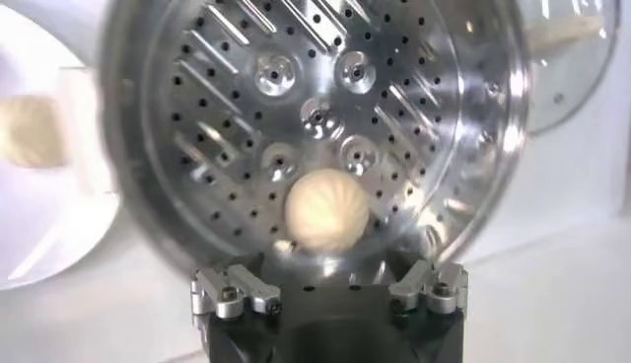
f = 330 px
how far away is the surface at <606, 279> from the camera in this shot
Options: 284 mm | 610 mm
Answer: 610 mm
Along the viewing direction, how far away is the surface at <414, 191>?
Options: 678 mm | 79 mm | 331 mm | 161 mm
Answer: 331 mm
I need the depth offset of the surface at <124, 234> relative to the surface at <238, 173>, please.
Options: 128 mm | 230 mm | 413 mm | 742 mm
Answer: 128 mm
What distance is the surface at <379, 66> from the camera at?
Options: 496 mm | 292 mm
Answer: 292 mm
What's the difference between how far the surface at <334, 98> is and how far the surface at <184, 21> is from the camera?
Options: 10 mm | 47 mm | 22 mm
Answer: 47 mm
